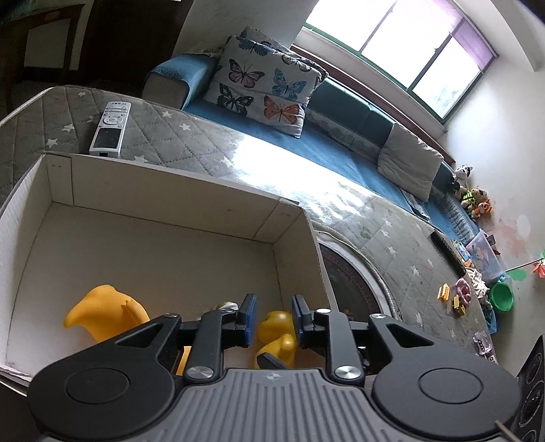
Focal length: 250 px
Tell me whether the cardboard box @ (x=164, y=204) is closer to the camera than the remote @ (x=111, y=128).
Yes.

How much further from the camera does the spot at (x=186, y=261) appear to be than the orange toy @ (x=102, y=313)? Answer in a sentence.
The extra depth of the spot at (x=186, y=261) over the orange toy @ (x=102, y=313) is 4.2 in.

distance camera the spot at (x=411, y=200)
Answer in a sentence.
The image puts the spot at (x=411, y=200) at a depth of 70.0 in.

